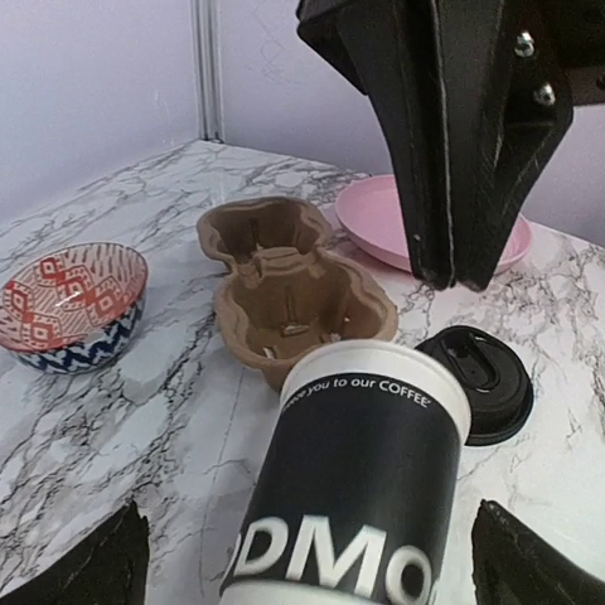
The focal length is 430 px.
Question: Seen through the front of a slide of this image, which side holds the smooth black plastic lid, right or left?
Answer: right

Question: If the image were spun a whole turn in its own plane, would the brown cup carrier lie to the right or left of the smooth black plastic lid?
Answer: left

